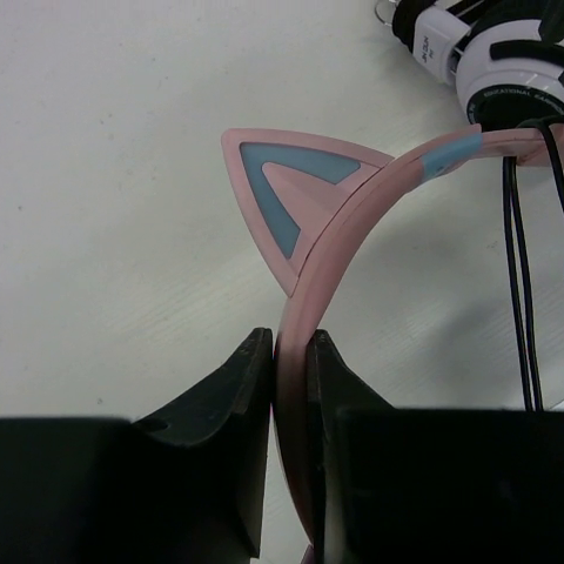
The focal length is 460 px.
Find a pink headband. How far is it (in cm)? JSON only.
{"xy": [310, 228], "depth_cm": 13.3}
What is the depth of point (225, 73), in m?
0.333
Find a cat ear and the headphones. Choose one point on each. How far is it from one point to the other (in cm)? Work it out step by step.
Cat ear: pixel (293, 179), depth ≈ 13.4 cm
Headphones: pixel (483, 47), depth ≈ 25.8 cm
Gap in the image plane ≈ 14.8 cm
Depth gap = 25.8 - 13.4 = 12.4 cm
Total distance = √(gap in the image plane² + depth gap²) = √(14.8² + 12.4²) = 19.3 cm
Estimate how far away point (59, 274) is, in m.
0.326
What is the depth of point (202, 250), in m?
0.325
